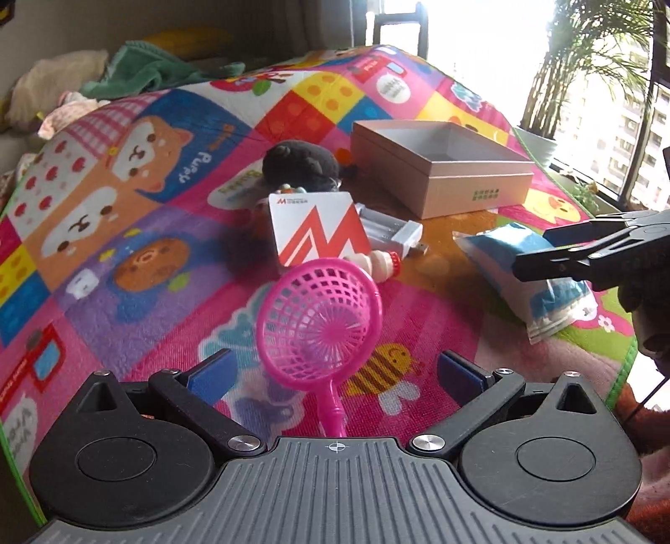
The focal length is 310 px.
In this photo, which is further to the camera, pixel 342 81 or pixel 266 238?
pixel 342 81

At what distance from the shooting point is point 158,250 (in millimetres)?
292

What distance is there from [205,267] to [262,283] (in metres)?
0.061

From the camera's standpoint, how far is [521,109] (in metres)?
1.574

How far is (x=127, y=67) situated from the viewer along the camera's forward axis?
2.021 feet

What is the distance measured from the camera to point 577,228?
22.7cm

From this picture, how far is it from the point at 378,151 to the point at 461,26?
264.5 centimetres

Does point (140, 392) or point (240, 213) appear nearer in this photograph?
point (140, 392)

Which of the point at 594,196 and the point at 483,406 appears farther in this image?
the point at 594,196

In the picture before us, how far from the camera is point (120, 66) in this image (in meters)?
0.603

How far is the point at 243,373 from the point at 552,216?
1.491 feet

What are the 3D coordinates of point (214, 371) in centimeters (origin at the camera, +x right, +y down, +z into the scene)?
(-4.8, 3.7, 11.4)

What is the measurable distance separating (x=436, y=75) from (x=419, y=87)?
0.126 metres

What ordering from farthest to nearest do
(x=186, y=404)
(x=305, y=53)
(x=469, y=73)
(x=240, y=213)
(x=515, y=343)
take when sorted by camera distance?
(x=469, y=73)
(x=305, y=53)
(x=240, y=213)
(x=515, y=343)
(x=186, y=404)

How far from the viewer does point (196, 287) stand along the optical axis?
0.249 metres

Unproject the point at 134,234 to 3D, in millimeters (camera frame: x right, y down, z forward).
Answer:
(-239, -50, 313)

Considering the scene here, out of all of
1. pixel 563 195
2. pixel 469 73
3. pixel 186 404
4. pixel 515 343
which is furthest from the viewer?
pixel 469 73

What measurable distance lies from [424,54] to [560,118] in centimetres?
149.5

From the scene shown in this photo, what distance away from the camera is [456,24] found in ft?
6.159

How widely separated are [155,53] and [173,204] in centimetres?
74.0

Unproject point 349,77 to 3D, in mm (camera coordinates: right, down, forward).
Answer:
(23, -373, 499)

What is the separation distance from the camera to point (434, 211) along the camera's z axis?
0.340 metres

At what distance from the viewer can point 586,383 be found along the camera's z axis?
7.3 centimetres
